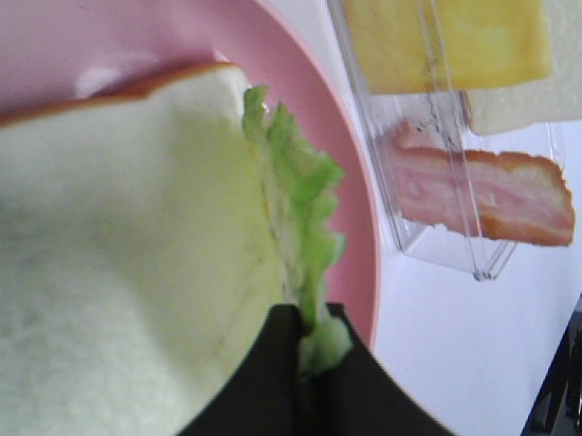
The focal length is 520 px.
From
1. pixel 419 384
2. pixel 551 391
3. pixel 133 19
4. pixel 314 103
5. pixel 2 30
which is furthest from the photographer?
pixel 551 391

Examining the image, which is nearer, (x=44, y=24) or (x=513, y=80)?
(x=44, y=24)

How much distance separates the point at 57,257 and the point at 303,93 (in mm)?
100

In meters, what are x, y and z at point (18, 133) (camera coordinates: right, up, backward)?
(-0.061, 0.019, -0.119)

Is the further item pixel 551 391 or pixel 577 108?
pixel 551 391

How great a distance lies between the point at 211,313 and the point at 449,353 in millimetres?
236

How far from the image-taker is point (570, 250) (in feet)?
1.770

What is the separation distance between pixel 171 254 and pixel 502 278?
0.329 meters

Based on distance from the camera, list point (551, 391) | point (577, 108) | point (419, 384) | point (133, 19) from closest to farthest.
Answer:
point (133, 19)
point (577, 108)
point (419, 384)
point (551, 391)

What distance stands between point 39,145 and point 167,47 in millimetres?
58

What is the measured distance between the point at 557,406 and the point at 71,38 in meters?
2.801

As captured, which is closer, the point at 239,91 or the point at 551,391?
the point at 239,91

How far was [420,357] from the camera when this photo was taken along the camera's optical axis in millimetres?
319

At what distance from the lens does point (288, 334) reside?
101 mm

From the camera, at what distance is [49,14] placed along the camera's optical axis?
0.452 feet

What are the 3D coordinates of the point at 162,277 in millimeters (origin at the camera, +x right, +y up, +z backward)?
(-36, -17, -147)

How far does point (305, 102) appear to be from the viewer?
7.36 inches

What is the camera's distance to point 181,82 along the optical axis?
148 millimetres

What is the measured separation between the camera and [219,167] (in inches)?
6.15

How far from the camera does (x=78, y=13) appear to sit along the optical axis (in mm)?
143

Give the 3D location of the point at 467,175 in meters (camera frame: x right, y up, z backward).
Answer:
(0.078, 0.019, -0.229)

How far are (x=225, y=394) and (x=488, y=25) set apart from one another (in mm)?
171

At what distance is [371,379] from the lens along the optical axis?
8.5cm
